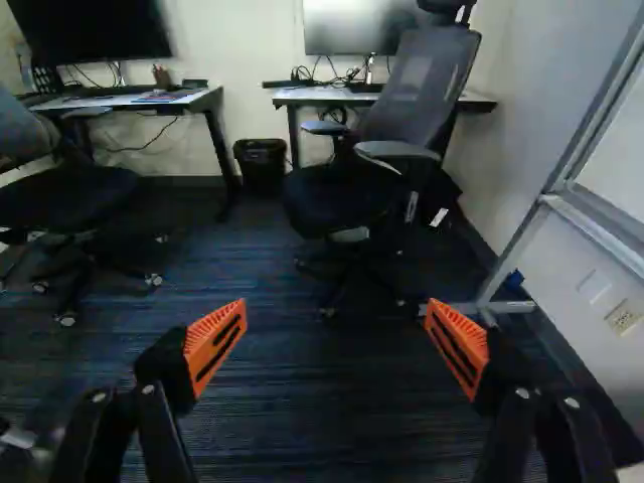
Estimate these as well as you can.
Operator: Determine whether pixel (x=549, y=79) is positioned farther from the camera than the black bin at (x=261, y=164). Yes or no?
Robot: no
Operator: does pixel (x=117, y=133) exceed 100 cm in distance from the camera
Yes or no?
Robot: yes
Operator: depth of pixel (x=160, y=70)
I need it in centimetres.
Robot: 152.7
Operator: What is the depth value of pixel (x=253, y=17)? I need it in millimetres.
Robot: 1416
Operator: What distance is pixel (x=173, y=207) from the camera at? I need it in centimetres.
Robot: 185.0
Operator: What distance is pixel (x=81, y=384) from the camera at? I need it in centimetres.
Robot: 88.6
